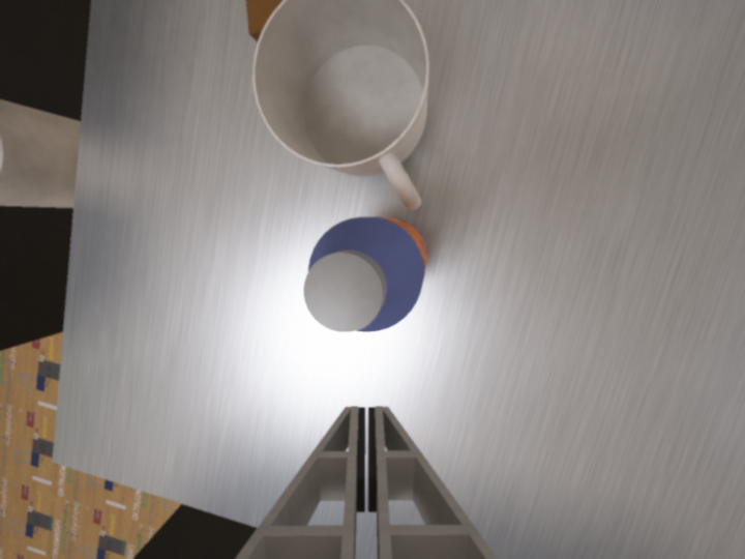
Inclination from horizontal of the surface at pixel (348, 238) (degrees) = 64
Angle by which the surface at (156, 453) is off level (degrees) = 0
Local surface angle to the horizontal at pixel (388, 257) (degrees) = 64
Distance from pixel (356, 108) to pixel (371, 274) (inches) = 7.3
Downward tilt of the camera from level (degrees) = 78
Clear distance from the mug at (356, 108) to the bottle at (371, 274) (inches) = 0.4
